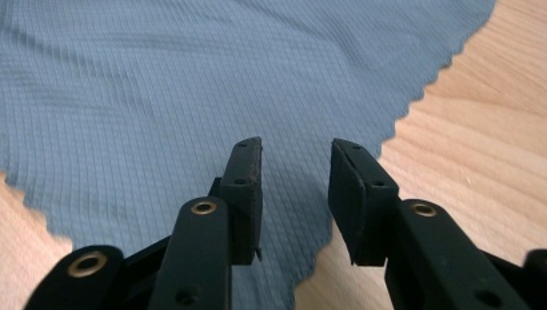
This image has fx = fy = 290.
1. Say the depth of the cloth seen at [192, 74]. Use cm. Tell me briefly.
That's 14 centimetres.
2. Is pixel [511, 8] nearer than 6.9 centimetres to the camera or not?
No
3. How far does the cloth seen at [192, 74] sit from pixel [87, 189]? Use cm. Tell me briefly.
They're about 7 centimetres apart.
